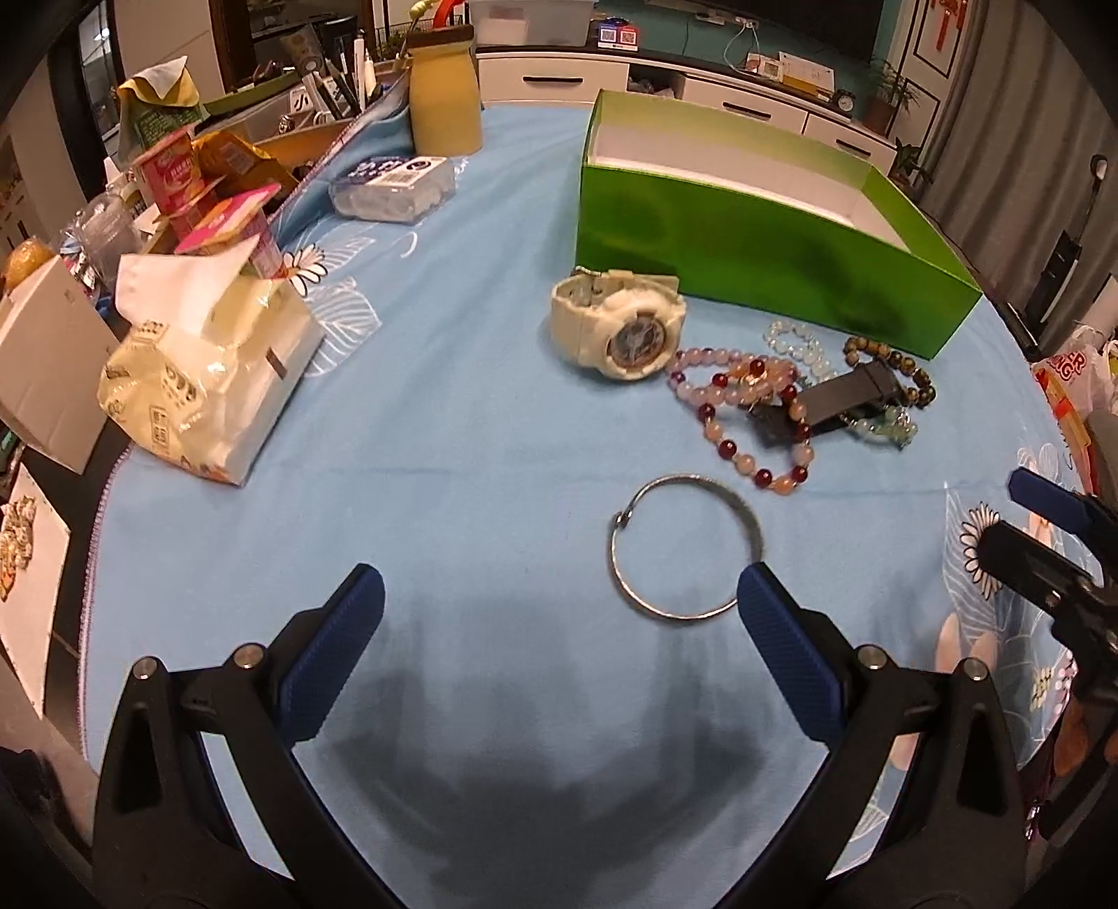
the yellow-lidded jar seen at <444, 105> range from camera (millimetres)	294
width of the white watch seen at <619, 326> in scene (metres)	0.061
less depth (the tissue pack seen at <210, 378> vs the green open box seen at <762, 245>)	tissue pack
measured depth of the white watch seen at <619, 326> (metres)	0.170
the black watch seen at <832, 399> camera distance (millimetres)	176
